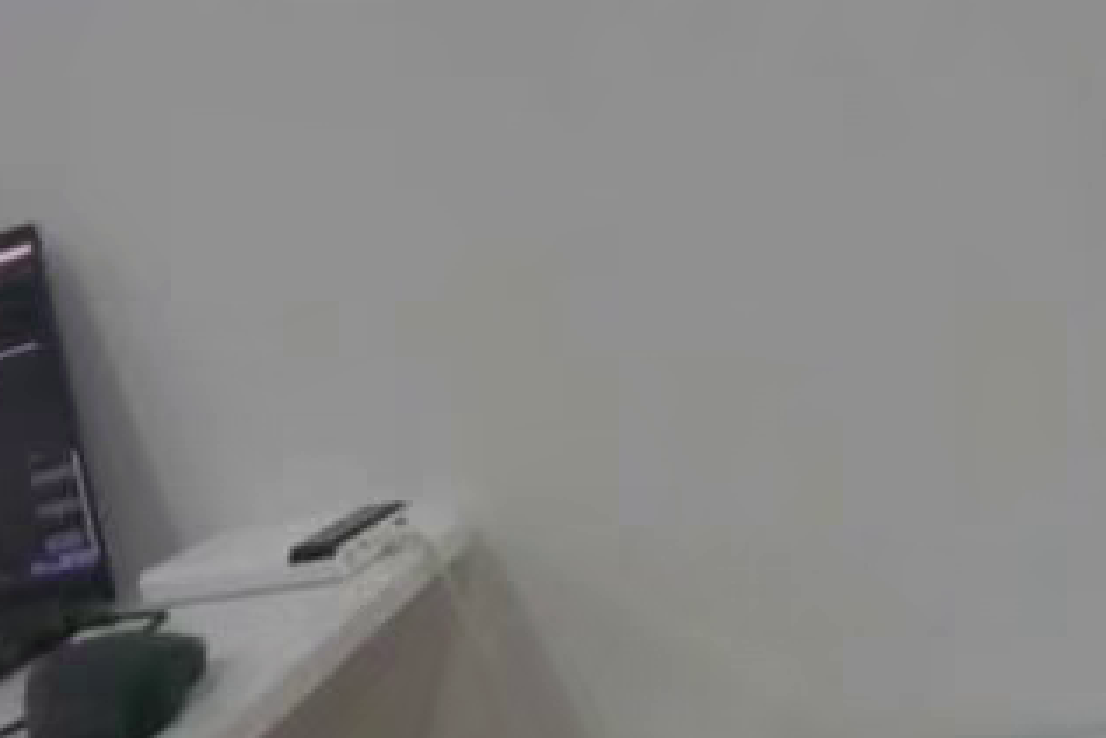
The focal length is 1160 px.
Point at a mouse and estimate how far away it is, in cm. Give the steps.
Location: (110, 687)
Edge pixels: (26, 701), (183, 701)
Apparent size = 183 - 26 = 157 px
Physical size ~ 6.3 cm
Depth = focal length * physical size / apparent size = 1160 * 6.3 / 157 = 46.5 cm
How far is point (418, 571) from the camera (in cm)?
65.2
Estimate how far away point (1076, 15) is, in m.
0.562
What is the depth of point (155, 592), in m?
0.709
